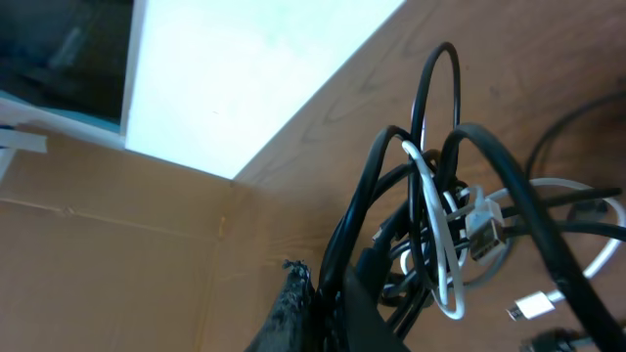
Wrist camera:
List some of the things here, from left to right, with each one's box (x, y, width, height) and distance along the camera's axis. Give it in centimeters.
- cardboard box: [0, 130, 230, 222], 83.6 cm
- white USB cable: [487, 178, 139, 142], 22.1 cm
- black cable: [525, 91, 101, 87], 24.7 cm

